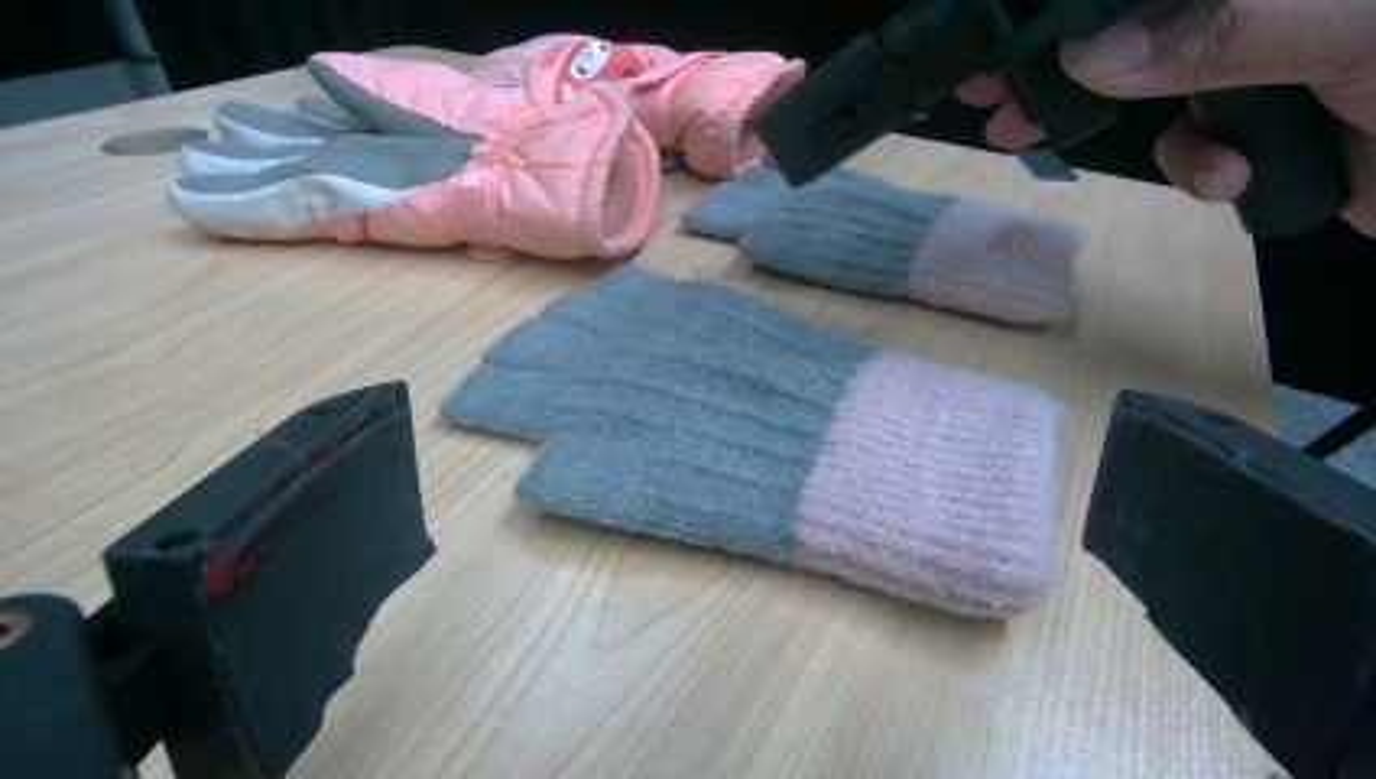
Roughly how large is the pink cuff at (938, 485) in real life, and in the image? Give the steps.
Actual size: about 5.0 cm
Edge pixels: (822, 456), (1055, 514)
Size in the image = sqrt((1055 - 822)^2 + (514 - 456)^2) = 240 px
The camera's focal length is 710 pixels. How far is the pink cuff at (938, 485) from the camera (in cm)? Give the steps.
Distance from the camera = focal length * actual size / size in the image = 710 * 5.0 / 240 = 14.8 cm
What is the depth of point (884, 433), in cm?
16.6
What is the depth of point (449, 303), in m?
0.249
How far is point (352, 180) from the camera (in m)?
0.261
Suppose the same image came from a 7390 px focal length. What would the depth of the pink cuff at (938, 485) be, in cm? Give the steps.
Distance from the camera = focal length * actual size / size in the image = 7390 * 5.0 / 240 = 154.0 cm
